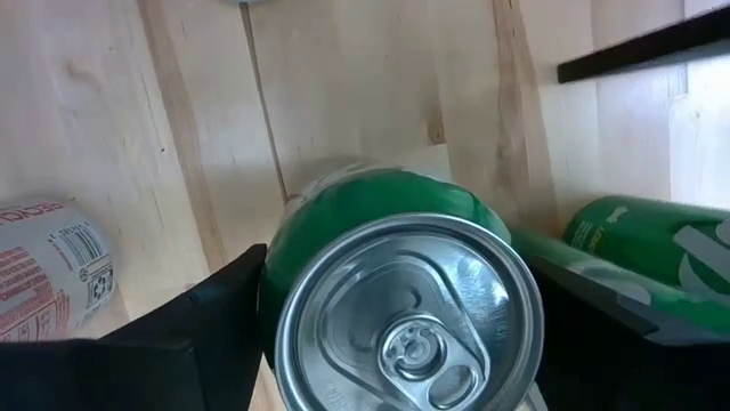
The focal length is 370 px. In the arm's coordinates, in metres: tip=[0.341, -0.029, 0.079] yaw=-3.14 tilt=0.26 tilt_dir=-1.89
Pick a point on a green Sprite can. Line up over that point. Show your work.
Green Sprite can: pixel (399, 287)
Where the gripper would land: (398, 264)
Offset right in the image ≈ -0.006 m
Offset up in the image ≈ 0.006 m (measured parallel to the ground, though from here the point appears below the landing spot)
Image right, in the arm's axes = (cos(yaw), sin(yaw)) = (cos(-3.14), sin(-3.14)) = (-1.000, -0.002)
Image up, in the arm's axes = (-sin(yaw), cos(yaw)) = (0.002, -1.000)
Move = offset right × image right + offset up × image up = -0.006 × (-1.000, -0.002) + 0.006 × (0.002, -1.000) = (0.006, -0.006) m
Target = tip + move = (0.341, -0.029) + (0.006, -0.006) = (0.347, -0.035) m
Length of the move = √(0.006² + (-0.006)²) = 0.008 m
Lined up to begin with (within 0.02 m)? 0.008 < 0.02, so yes
